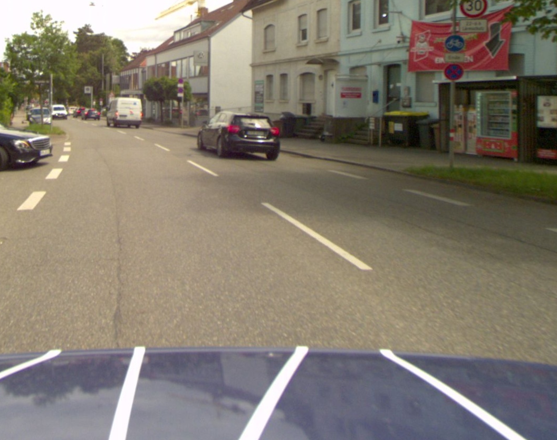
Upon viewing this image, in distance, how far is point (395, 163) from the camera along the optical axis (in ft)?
51.2

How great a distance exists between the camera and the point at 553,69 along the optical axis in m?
15.6

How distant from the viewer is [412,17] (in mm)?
19346

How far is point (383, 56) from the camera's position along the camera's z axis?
21.0 meters

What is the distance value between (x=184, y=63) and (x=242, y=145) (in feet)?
106

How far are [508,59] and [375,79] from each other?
19.4ft

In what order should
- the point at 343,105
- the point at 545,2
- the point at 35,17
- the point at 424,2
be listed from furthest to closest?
the point at 35,17 > the point at 343,105 > the point at 424,2 > the point at 545,2

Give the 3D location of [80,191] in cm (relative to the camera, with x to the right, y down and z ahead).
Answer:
(-374, -42, 871)

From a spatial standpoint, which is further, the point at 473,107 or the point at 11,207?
the point at 473,107

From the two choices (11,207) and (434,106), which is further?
(434,106)

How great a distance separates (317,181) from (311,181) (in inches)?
6.5

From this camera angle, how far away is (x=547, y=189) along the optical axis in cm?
1077

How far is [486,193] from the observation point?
36.8 feet

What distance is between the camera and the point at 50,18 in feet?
78.8

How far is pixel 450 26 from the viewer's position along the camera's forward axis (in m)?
17.9

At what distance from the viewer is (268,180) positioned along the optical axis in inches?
439

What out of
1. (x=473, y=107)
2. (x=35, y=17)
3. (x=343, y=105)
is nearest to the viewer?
(x=473, y=107)

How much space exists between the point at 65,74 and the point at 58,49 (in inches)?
73.9

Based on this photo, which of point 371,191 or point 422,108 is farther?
point 422,108

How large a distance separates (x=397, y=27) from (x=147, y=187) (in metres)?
14.7

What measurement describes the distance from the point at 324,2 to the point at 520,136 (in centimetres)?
1235

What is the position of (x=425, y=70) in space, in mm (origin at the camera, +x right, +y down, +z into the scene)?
(5207, -5524, 19109)

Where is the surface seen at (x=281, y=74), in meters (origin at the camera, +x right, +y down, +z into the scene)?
(0.15, -8.29, 28.01)
